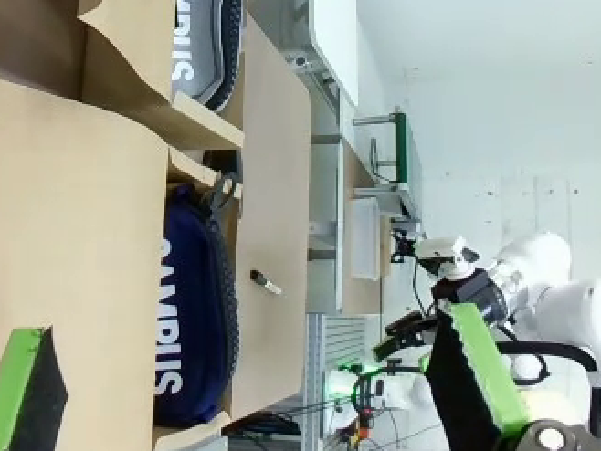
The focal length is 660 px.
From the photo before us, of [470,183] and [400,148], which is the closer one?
[400,148]

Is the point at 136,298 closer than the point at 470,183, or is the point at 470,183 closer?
the point at 136,298

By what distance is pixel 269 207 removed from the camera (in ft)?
3.402

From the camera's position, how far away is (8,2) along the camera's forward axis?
42.9 centimetres

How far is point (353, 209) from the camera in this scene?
7.797ft

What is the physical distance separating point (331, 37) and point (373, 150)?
109.4 centimetres

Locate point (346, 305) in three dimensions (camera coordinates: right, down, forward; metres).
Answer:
(0.158, 0.273, 2.244)

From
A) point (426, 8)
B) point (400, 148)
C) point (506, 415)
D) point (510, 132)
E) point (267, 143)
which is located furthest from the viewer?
point (510, 132)

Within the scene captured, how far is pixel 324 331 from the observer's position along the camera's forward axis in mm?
2114

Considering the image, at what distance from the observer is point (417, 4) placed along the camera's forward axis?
3.342 metres

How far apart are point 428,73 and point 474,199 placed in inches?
32.99

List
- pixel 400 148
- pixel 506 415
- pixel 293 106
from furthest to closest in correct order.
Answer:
pixel 400 148 → pixel 293 106 → pixel 506 415

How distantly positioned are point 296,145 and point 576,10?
2762 mm

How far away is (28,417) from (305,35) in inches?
56.46

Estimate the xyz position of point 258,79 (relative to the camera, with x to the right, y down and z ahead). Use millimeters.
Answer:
(-62, -223, 998)

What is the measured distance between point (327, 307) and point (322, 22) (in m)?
1.000

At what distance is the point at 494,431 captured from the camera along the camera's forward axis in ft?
0.344

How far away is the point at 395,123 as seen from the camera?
235.7cm

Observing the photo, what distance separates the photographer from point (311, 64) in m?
1.648

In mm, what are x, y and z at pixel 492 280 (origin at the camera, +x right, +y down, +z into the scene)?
(258, 76, 868)

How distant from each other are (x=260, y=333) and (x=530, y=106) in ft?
10.878

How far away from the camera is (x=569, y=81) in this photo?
3816 mm

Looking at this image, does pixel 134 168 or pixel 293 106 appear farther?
pixel 293 106
